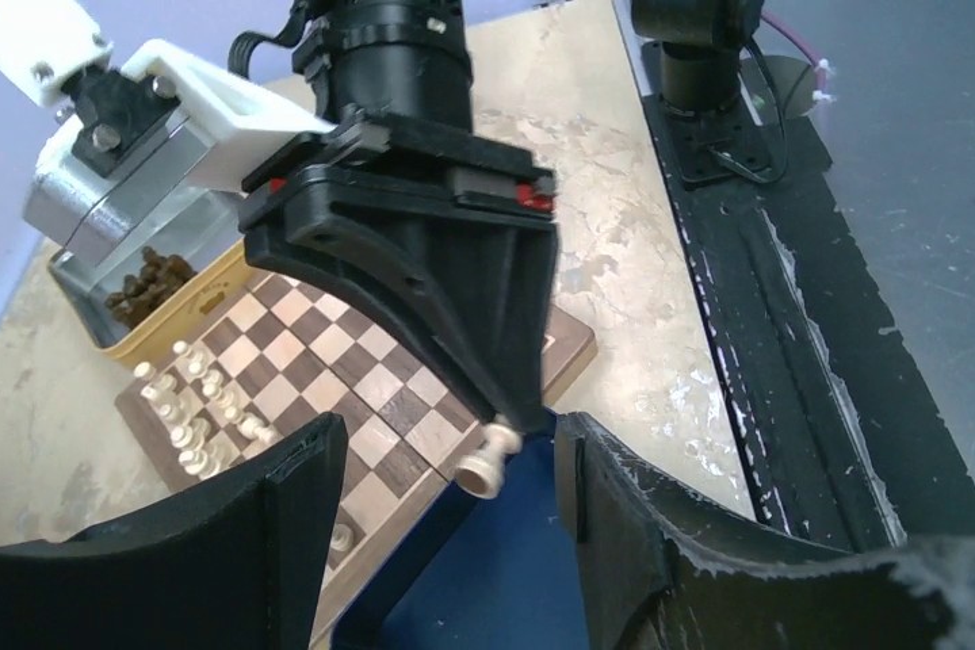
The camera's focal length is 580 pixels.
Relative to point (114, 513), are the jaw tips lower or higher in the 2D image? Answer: higher
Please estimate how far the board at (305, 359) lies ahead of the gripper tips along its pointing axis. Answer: 0.209 m
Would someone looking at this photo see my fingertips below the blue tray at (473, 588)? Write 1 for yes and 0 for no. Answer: 0
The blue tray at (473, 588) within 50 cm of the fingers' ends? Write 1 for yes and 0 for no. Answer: 1
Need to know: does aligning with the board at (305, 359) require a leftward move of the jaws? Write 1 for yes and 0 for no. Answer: 1
